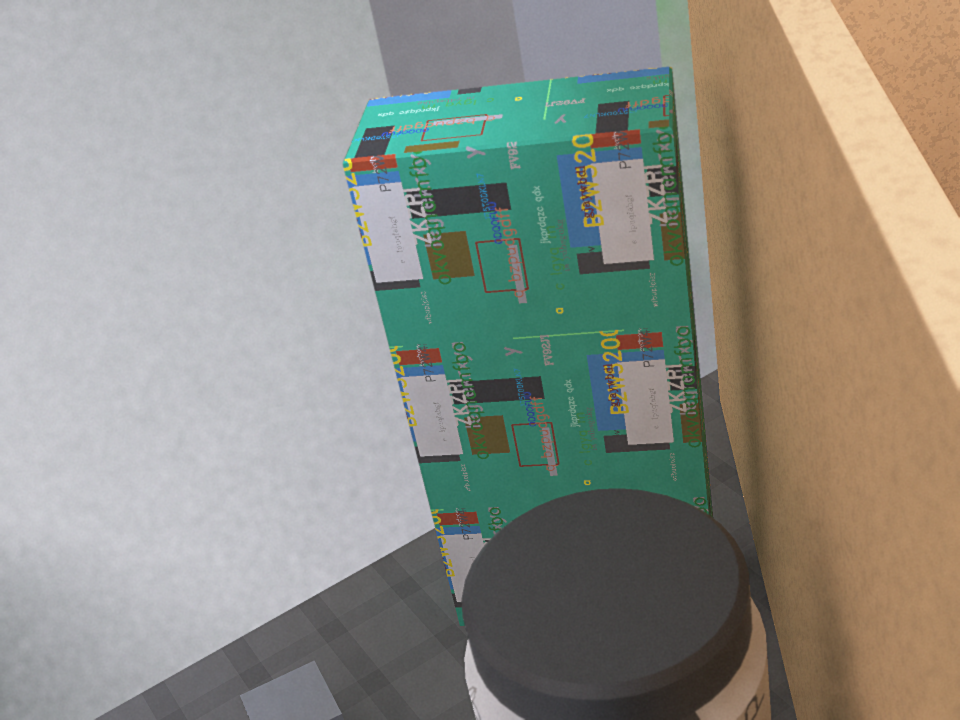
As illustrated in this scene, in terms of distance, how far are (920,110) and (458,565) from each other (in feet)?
0.68

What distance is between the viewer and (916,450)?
0.590ft

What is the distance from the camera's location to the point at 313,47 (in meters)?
3.16

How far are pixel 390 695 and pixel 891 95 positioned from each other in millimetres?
248

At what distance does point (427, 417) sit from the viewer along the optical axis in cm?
38.6

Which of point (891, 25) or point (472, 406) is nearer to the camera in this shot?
point (472, 406)

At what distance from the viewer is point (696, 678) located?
0.826ft

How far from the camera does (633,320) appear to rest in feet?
1.17

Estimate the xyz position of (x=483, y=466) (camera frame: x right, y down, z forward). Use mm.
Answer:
(1, 31, 395)

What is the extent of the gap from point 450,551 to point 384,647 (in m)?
0.04

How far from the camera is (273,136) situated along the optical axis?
2786 mm

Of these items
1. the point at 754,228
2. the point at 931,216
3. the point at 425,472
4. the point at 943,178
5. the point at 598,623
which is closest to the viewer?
the point at 931,216

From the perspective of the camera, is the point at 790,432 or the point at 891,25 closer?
the point at 790,432

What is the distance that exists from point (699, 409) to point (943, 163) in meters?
0.13

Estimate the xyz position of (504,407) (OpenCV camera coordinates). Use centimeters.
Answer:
(0.7, 1.4, 38.0)

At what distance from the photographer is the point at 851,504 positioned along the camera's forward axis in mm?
239

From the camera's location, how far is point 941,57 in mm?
419
